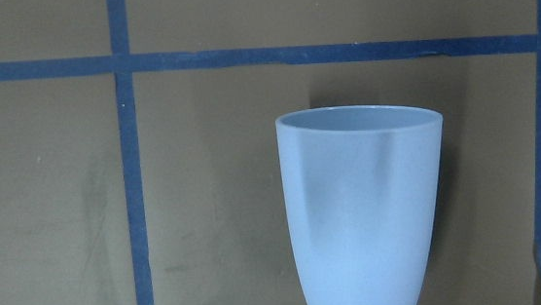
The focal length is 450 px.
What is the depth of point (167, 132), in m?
0.253
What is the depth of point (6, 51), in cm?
24.4
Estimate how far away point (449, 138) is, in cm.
25.8
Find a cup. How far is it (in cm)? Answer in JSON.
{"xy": [360, 165], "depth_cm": 18.3}
